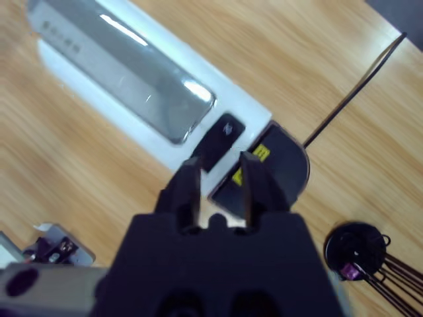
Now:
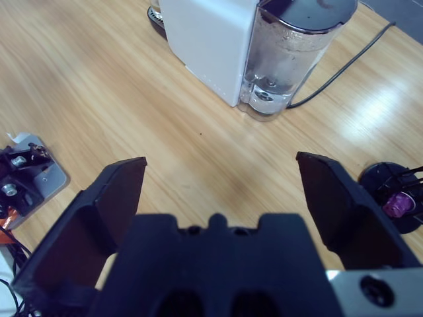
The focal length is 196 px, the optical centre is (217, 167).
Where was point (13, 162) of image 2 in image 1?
[50, 260]
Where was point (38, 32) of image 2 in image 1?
[11, 111]
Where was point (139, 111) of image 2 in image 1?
[131, 192]
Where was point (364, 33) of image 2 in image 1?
[362, 58]
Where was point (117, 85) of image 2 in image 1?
[105, 168]
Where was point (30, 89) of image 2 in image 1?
[32, 179]
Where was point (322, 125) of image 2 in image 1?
hidden
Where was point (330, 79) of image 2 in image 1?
[311, 136]
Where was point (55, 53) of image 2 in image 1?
[37, 137]
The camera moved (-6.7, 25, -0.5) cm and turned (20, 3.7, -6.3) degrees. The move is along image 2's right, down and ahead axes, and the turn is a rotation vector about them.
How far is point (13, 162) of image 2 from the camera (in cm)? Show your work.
Same point in image 1: (50, 260)
Lens distortion: too large to triangulate
Depth ≈ 26.4 cm
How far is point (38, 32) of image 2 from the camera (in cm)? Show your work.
Same point in image 1: (11, 111)
Lens distortion: too large to triangulate
Depth ≈ 38.5 cm
